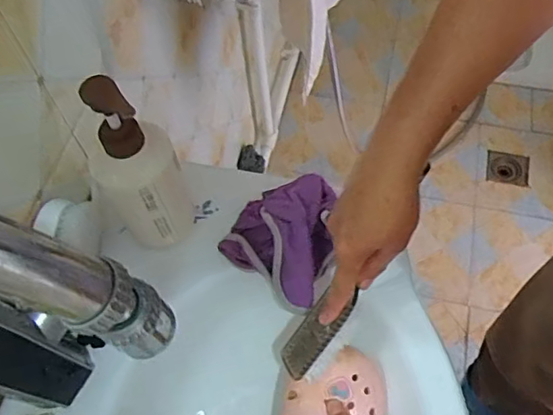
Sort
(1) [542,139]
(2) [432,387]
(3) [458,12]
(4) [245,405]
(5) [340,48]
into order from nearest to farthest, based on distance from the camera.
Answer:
(3) [458,12] < (2) [432,387] < (4) [245,405] < (1) [542,139] < (5) [340,48]

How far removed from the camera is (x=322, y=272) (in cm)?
54.5

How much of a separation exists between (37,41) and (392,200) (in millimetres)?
332

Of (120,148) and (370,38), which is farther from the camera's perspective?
(370,38)

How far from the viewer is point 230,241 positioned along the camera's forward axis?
1.783 ft

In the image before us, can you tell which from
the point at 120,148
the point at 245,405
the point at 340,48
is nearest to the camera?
the point at 120,148

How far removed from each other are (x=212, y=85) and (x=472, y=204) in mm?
848

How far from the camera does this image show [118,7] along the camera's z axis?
0.578 m

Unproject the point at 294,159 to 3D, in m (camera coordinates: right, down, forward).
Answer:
(0.054, -0.145, 1.609)

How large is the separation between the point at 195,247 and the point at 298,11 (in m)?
0.450

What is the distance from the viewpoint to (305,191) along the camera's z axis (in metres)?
0.558

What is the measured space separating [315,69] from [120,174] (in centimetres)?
36.6

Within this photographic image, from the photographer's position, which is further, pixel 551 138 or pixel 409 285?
pixel 551 138

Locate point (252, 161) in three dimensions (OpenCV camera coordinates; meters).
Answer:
(-0.055, -0.105, 1.223)

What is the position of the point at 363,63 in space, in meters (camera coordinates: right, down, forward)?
(0.285, -0.471, 1.741)

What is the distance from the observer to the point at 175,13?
73.5 centimetres

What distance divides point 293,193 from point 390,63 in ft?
4.391

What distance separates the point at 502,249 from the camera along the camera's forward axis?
1.400 m

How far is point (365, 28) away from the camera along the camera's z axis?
70.93 inches

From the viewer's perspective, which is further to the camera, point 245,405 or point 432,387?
point 245,405

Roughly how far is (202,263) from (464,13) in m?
0.341

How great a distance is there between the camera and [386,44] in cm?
177.9

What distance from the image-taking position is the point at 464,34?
35.3 cm
